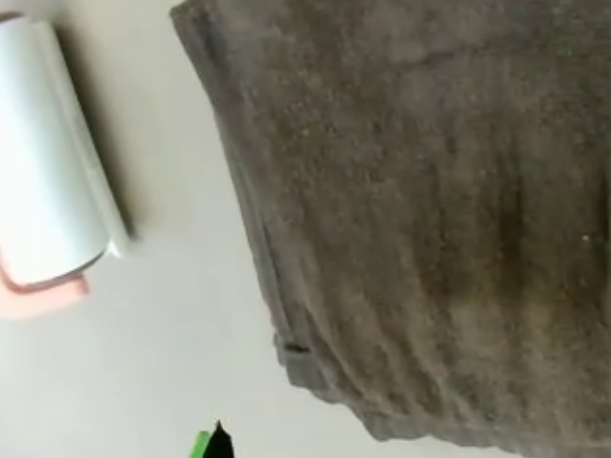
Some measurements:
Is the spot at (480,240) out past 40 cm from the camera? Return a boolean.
false
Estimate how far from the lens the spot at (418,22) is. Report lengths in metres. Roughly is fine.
Close to 0.17 m.
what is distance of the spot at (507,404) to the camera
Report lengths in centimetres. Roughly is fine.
The spot at (507,404) sits about 21 cm away.
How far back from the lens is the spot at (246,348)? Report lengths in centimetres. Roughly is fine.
About 30 cm from the camera.
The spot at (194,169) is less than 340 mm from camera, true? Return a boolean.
true
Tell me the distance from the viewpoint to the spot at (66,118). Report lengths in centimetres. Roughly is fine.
Its depth is about 28 cm.
